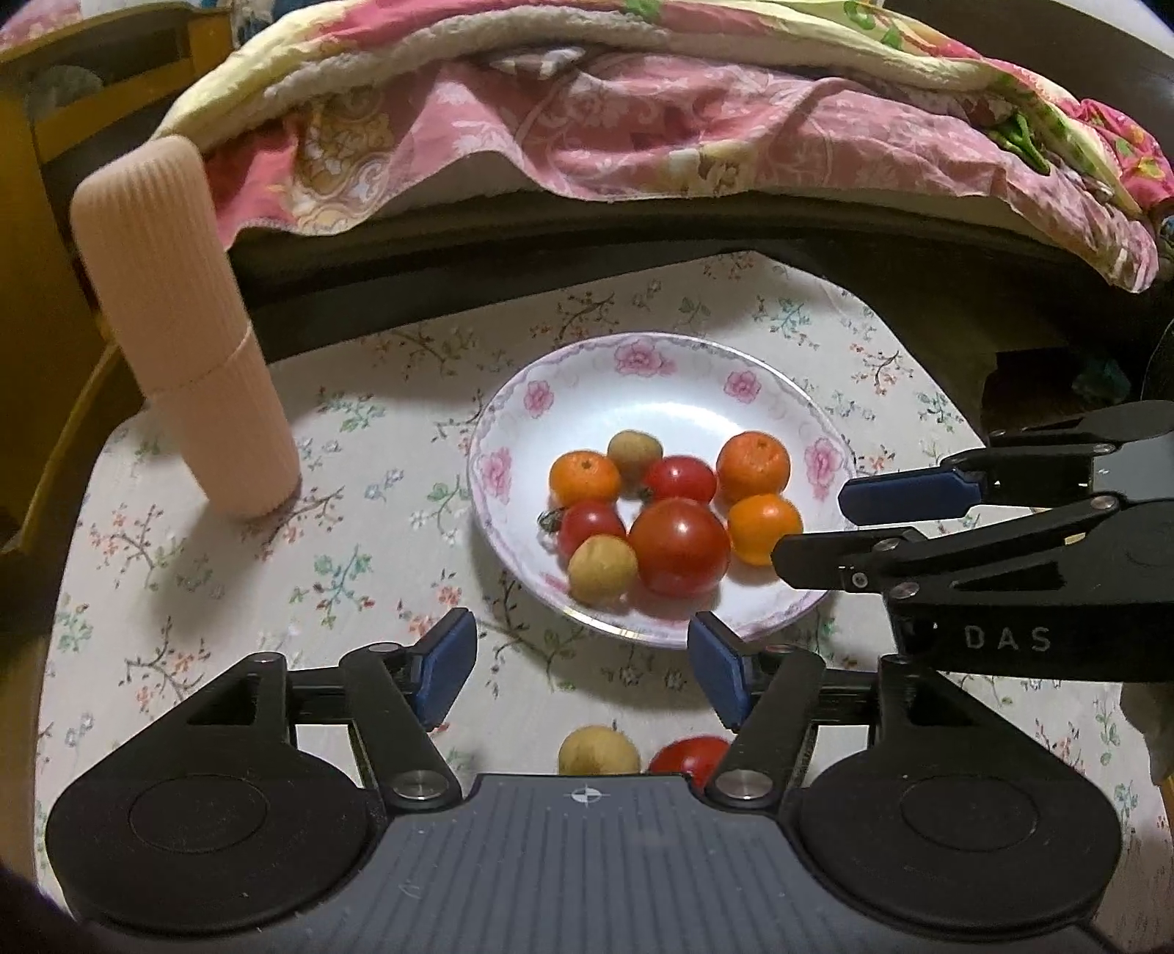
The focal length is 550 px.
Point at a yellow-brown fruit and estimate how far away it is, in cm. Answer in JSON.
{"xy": [602, 569], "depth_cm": 19.6}
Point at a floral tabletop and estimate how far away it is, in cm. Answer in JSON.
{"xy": [242, 587], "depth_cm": 22.3}
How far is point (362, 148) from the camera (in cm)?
24.4
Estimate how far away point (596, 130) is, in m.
0.275
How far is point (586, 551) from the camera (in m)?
0.201
